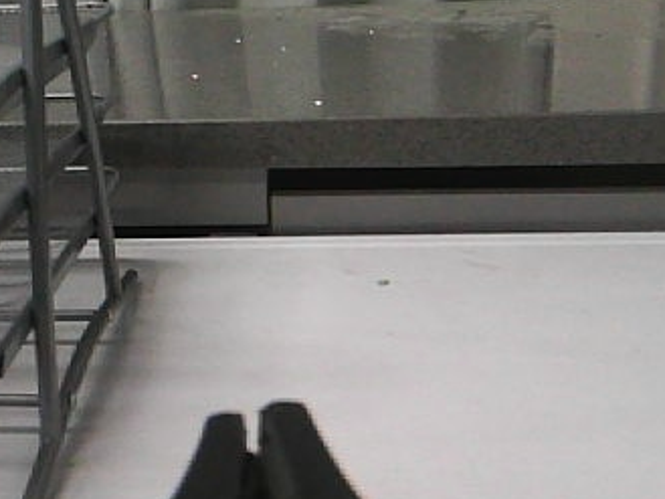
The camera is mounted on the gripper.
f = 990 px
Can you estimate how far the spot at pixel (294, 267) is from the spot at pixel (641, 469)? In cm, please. 29.5 cm.
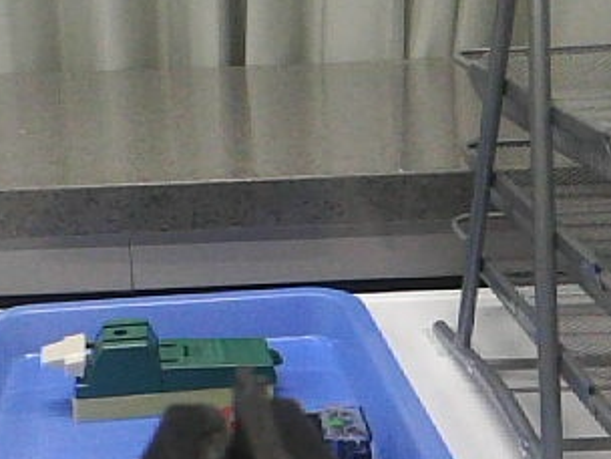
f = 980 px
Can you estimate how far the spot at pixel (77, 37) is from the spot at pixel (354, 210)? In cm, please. 66.3 cm.
